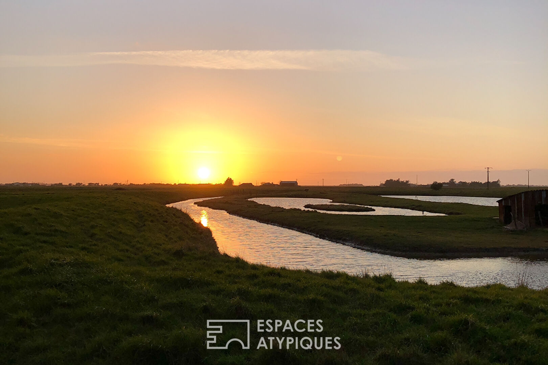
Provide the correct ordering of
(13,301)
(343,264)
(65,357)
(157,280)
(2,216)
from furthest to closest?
1. (343,264)
2. (2,216)
3. (157,280)
4. (13,301)
5. (65,357)

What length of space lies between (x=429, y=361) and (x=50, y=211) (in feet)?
90.2

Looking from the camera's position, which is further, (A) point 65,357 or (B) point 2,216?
(B) point 2,216

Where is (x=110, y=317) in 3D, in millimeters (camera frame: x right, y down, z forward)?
(-5972, 4932, 13625)

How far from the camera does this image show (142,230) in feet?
110

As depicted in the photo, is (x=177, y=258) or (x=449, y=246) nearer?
(x=177, y=258)

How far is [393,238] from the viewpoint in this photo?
4109cm

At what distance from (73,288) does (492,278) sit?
25879 mm

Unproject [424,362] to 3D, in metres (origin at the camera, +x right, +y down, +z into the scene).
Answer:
(4.54, 5.43, 11.24)

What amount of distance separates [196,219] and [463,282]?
49454 mm

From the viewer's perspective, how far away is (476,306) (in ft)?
50.2

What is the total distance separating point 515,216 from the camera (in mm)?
46406

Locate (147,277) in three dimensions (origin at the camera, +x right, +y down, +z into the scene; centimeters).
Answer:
(-603, 456, 1778)

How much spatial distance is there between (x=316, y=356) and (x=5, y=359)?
31.2 ft

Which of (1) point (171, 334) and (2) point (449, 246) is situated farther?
(2) point (449, 246)

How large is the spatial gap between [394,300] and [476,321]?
10.7 ft

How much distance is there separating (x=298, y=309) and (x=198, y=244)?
21.8 meters

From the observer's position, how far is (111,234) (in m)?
27.9

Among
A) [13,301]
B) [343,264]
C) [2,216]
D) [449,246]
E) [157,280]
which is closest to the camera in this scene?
[13,301]

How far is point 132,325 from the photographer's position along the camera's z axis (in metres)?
13.1

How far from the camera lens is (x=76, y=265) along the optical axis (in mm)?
17625

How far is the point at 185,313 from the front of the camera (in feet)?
46.7

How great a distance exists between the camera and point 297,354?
38.3 ft
